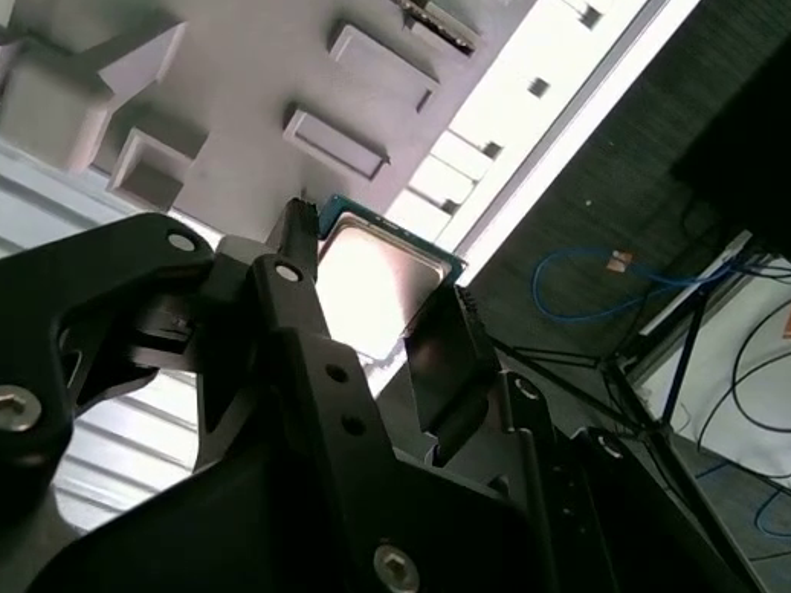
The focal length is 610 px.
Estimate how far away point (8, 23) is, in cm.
29.9
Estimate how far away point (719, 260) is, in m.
1.046
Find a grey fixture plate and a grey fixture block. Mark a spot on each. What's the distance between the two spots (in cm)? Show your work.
Grey fixture plate: at (264, 9), depth ≈ 29.4 cm
Grey fixture block: at (359, 54), depth ≈ 29.5 cm
Difference in the image plane ≈ 5.1 cm
Depth difference = 29.5 - 29.4 = 0.1 cm
Distance = √(difference in the image plane² + depth difference²) = √(5.1² + 0.1²) = 5.1 cm
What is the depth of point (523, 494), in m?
0.089
